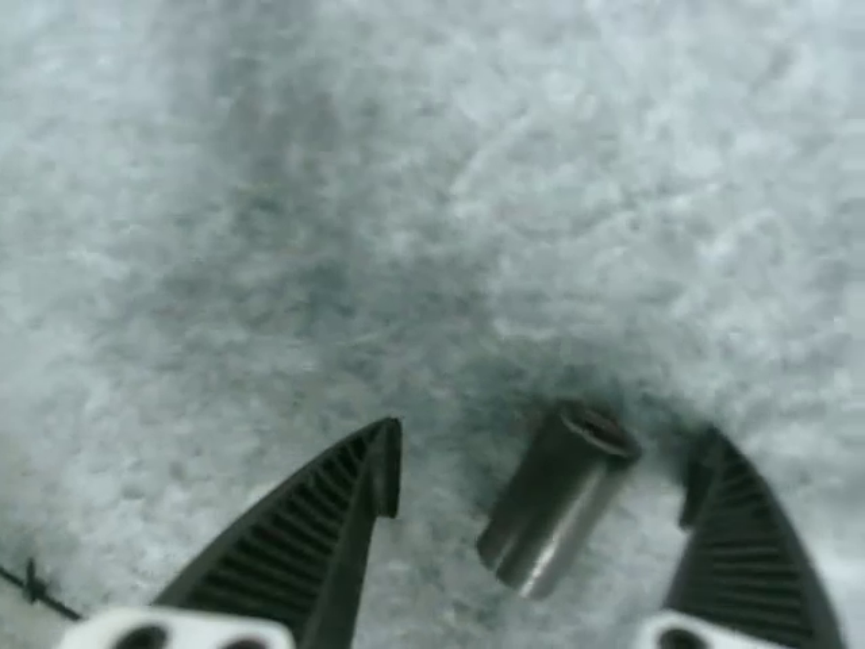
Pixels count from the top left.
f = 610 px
<question>To grasp the dark metal sleeve, what opening width is needed, in inches?</question>
<answer>0.7in</answer>
<question>longest dimension the dark metal sleeve
I need it in inches.</question>
<answer>1.5in</answer>
